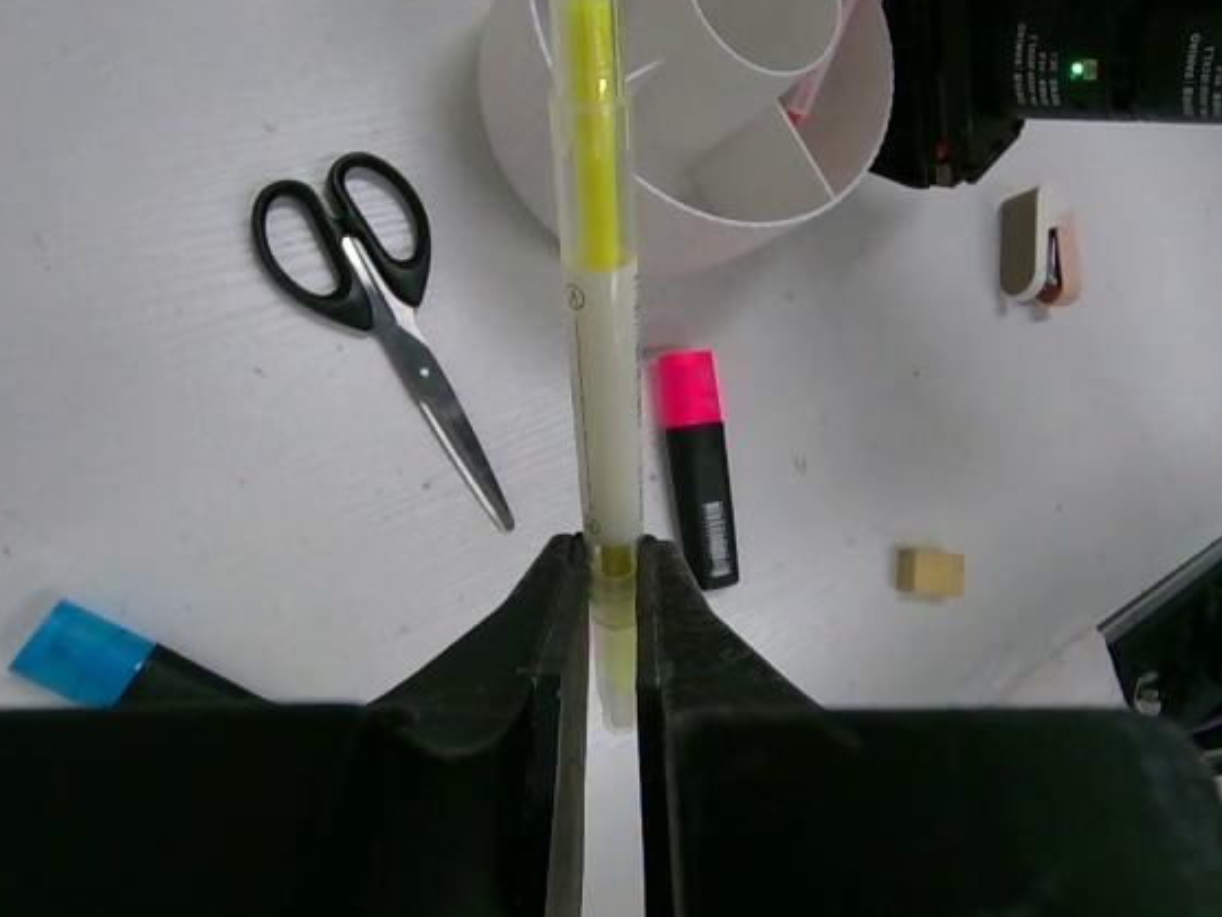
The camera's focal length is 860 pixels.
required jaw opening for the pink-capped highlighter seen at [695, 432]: 1.0 in
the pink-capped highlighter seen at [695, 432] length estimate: 4.1 in
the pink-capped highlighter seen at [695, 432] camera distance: 14.7 in
